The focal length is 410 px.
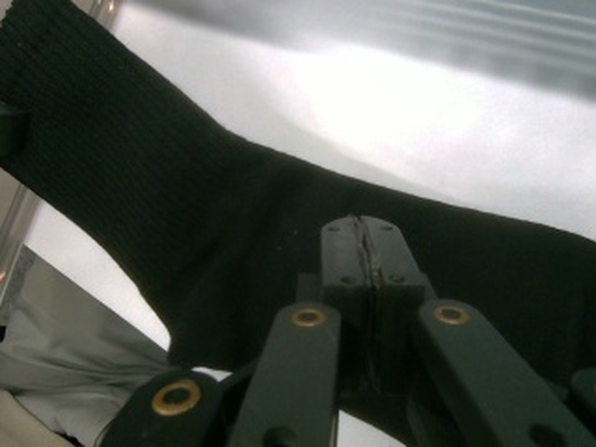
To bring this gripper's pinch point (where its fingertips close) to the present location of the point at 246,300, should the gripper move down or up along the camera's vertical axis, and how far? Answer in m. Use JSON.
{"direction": "down", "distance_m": 0.021}

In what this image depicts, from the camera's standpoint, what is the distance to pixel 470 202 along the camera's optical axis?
0.467ft

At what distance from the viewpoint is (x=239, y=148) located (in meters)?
0.15

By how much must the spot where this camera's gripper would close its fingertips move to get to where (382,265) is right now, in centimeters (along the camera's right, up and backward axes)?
(0.2, -0.2, 3.1)

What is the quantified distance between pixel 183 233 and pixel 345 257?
3.23 inches

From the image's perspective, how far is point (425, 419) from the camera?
0.221 ft

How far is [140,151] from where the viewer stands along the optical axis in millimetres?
149

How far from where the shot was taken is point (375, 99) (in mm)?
163

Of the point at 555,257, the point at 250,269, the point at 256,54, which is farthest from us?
the point at 256,54

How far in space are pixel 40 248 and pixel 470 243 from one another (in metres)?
0.23

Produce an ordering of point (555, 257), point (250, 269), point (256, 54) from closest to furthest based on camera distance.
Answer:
point (555, 257), point (250, 269), point (256, 54)

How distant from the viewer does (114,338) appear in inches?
12.24

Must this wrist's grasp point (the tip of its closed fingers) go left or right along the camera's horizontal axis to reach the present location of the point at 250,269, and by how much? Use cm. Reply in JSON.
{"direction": "left", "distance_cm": 3.2}

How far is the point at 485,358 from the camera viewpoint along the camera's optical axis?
5.6cm

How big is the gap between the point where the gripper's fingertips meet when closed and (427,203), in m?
0.04

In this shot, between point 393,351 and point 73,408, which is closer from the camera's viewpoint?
point 393,351

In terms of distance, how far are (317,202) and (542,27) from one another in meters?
0.10

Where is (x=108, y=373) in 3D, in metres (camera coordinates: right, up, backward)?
(-0.143, -0.114, -0.315)

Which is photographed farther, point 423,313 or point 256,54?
point 256,54

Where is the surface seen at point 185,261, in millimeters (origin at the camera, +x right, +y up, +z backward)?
(-41, -14, -151)

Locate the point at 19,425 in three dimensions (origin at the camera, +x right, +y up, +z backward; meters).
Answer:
(-0.196, -0.142, -0.294)

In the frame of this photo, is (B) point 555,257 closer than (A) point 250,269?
Yes

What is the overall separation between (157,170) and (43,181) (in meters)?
0.05

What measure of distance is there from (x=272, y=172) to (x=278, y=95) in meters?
0.06

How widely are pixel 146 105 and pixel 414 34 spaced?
0.11 m

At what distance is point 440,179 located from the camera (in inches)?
5.83

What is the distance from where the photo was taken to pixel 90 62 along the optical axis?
0.15 metres
